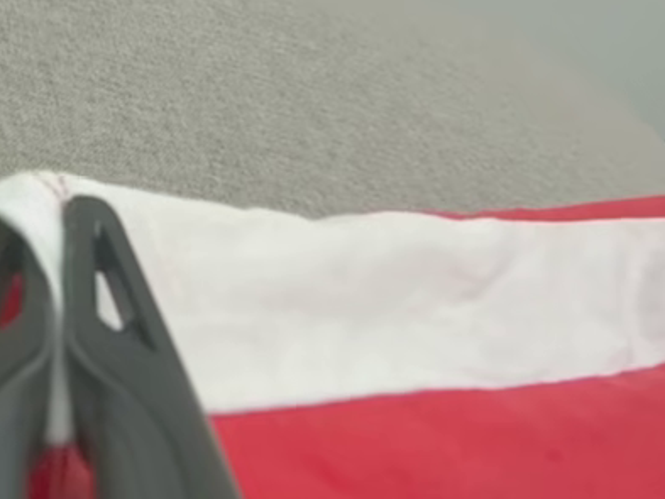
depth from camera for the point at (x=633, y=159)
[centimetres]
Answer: 49.3 centimetres
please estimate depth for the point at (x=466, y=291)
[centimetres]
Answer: 19.6 centimetres
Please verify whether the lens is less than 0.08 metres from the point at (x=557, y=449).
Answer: no
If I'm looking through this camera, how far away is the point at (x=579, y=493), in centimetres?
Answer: 18.5 centimetres
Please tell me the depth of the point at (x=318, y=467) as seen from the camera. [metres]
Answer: 0.148 metres
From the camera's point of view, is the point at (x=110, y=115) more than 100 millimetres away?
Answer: yes
